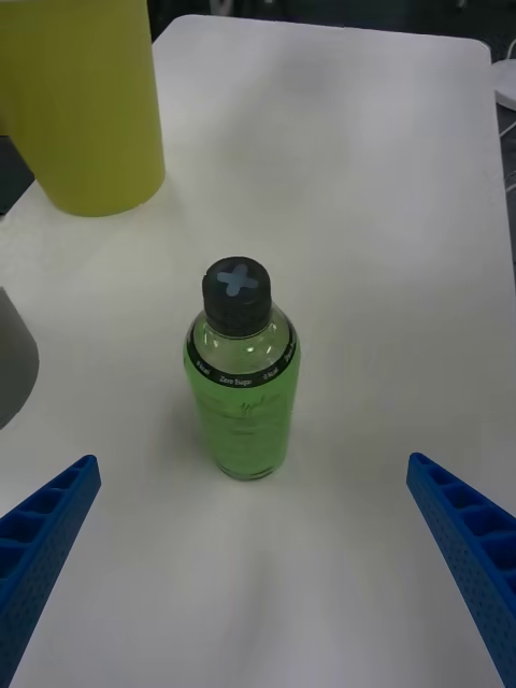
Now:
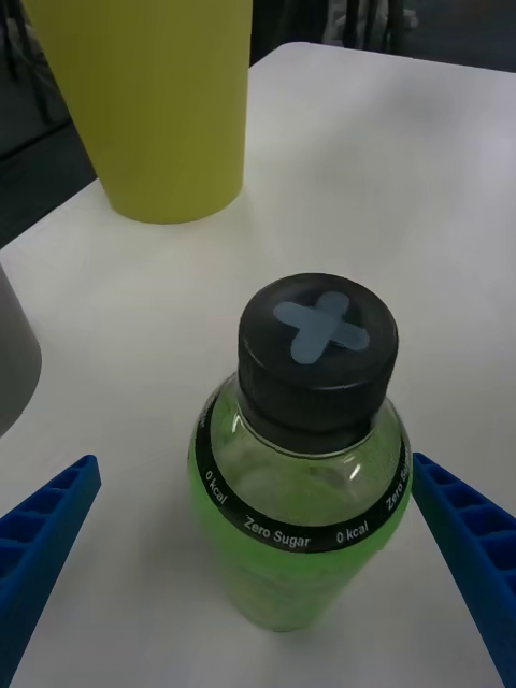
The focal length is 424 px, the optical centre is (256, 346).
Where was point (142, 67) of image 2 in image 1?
[70, 92]
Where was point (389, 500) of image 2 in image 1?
[286, 356]
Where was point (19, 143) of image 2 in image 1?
out of view
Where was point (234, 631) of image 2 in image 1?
[227, 488]
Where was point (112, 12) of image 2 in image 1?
[39, 54]
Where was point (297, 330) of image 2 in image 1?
[227, 284]
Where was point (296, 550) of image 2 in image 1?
[246, 387]
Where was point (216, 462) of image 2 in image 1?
[201, 356]
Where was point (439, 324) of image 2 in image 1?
[337, 263]
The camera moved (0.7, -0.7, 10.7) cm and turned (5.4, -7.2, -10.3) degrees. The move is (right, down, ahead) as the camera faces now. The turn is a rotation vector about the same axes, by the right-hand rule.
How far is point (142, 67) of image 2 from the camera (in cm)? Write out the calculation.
Same point in image 1: (70, 92)
Lens distortion: small
Without the rotation = (70, 92) rotated by (-5.4, 7.2, 10.3) degrees = (178, 130)
Shift in y = 130 - 67 = 63 px
Pixels from centre = 130 - 346 = -216 px
Depth = (focal length * move down - pixels from centre * move ahead) / shift = (424 * (-0.7) - (-216) * 10.7) / 63 = (-296.8 - (-2311.2)) / 63 = 2014.4 / 63 = 32.0 cm
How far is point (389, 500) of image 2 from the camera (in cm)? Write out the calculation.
Same point in image 1: (286, 356)
Lens distortion: small
Without the rotation = (286, 356) rotated by (-5.4, 7.2, 10.3) degrees = (334, 407)
Shift in y = 407 - 500 = -93 px
Pixels from centre = 407 - 346 = 61 px
Depth = (focal length * move down - pixels from centre * move ahead) / shift = (424 * (-0.7) - 61 * 10.7) / (-93) = (-296.8 - 652.7) / (-93) = -949.5 / (-93) = 10.2 cm
